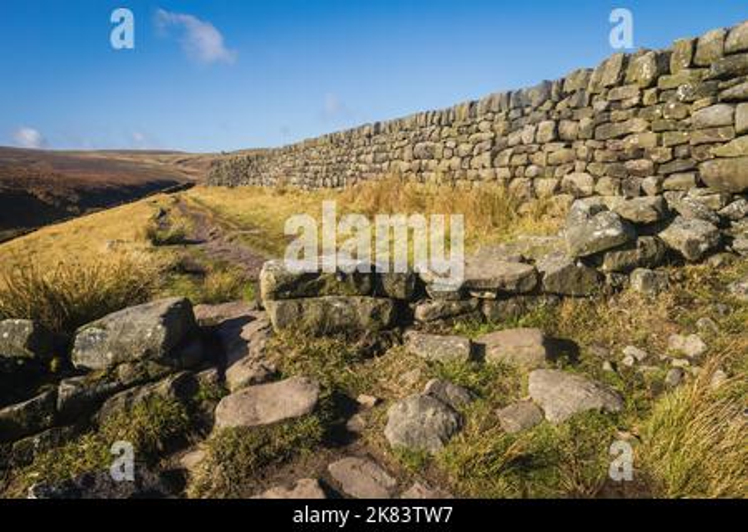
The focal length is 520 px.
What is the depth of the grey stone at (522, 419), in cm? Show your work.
Edges: (499, 424), (540, 409)
Physical span ≈ 25.7 cm
Apparent span = √((540 - 499)² + (424 - 409)²) = 44 px
Distance from the camera = focal length × physical span / apparent span = 520 × 25.7 / 44 = 303.7 cm
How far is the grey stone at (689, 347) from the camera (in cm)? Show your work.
Edges: (668, 346), (707, 345)
Physical span ≈ 26.6 cm
Apparent span = √((707 - 668)² + (346 - 345)²) = 39 px
Distance from the camera = focal length × physical span / apparent span = 520 × 26.6 / 39 = 354.7 cm
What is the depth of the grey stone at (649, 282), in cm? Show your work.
Edges: (629, 279), (669, 284)
Physical span ≈ 32.7 cm
Apparent span = √((669 - 629)² + (284 - 279)²) = 40 px
Distance from the camera = focal length × physical span / apparent span = 520 × 32.7 / 40 = 425.1 cm
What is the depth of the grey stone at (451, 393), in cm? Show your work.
Edges: (427, 382), (470, 403)
Physical span ≈ 29.9 cm
Apparent span = √((470 - 427)² + (403 - 382)²) = 48 px
Distance from the camera = focal length × physical span / apparent span = 520 × 29.9 / 48 = 323.9 cm
